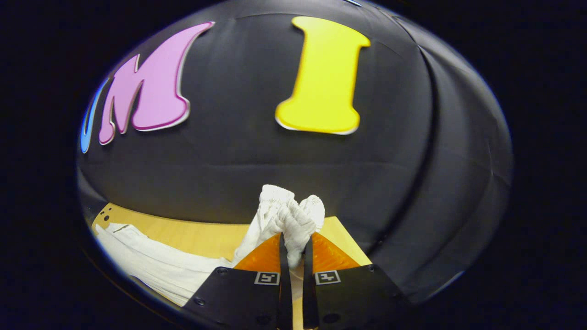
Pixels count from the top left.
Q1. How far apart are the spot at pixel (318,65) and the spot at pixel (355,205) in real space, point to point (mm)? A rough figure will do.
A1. A string stretched from the spot at pixel (318,65) to the spot at pixel (355,205) would measure 458 millimeters.

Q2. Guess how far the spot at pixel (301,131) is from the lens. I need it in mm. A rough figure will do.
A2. The range from the camera to the spot at pixel (301,131) is 274 millimeters.

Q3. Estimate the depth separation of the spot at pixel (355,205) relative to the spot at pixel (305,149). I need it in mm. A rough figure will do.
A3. How much farther the spot at pixel (355,205) is than the spot at pixel (305,149) from the camera: 146 millimeters.

